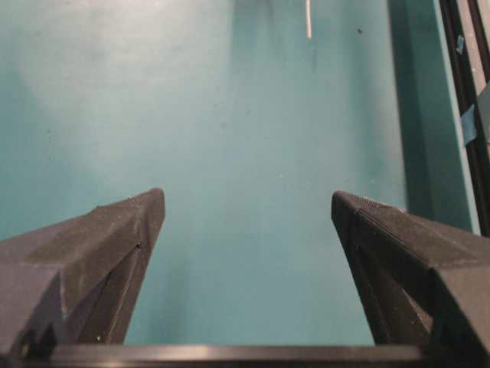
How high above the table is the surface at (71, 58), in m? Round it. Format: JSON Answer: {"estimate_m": 0.00}
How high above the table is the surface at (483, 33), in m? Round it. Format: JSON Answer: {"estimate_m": 0.03}
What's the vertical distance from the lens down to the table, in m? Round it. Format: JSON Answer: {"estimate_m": 0.22}
